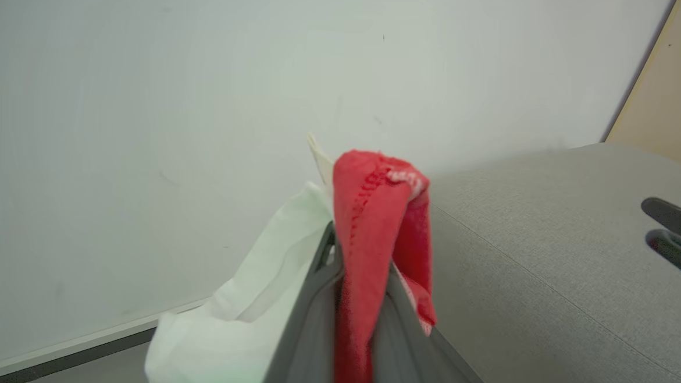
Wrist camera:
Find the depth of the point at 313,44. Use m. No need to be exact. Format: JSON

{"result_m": 0.50}

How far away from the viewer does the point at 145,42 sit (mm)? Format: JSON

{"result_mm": 389}

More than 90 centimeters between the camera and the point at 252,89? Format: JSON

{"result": false}

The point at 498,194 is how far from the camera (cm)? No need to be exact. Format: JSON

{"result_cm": 56}

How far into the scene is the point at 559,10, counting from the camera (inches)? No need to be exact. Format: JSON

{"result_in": 30}

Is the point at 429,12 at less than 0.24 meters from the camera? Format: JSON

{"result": false}

